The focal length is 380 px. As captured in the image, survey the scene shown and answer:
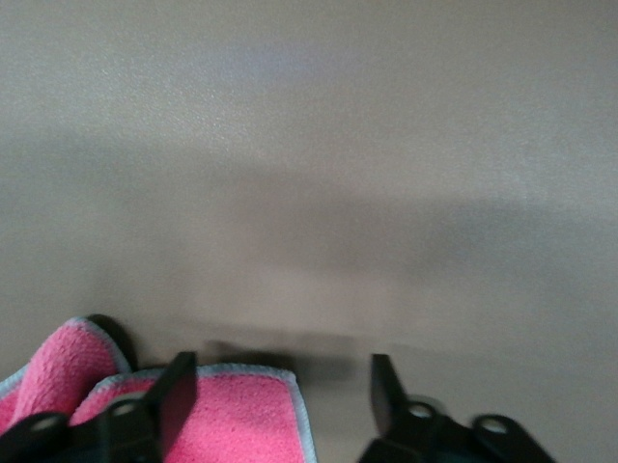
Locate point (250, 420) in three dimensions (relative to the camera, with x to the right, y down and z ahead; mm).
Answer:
(-27, 84, 167)

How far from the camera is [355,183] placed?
15.3cm

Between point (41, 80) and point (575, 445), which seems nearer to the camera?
point (41, 80)

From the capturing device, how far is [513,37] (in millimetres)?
143

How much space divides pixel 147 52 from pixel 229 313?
0.11 meters

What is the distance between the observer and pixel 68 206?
15.5 centimetres

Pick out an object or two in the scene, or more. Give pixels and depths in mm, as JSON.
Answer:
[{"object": "towel", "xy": [232, 420], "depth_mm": 167}]

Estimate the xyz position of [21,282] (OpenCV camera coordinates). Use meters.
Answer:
(-0.125, 0.021, 0.160)

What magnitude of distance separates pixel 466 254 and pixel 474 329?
34mm

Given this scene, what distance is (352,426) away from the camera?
0.17m

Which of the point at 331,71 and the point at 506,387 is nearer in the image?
the point at 331,71

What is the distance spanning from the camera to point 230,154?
151mm

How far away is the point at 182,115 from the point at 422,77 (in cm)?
9.6

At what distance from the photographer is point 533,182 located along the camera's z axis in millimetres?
153

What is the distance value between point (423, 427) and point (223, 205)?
0.11 meters

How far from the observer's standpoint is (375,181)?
0.15m

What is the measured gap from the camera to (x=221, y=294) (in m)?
0.16
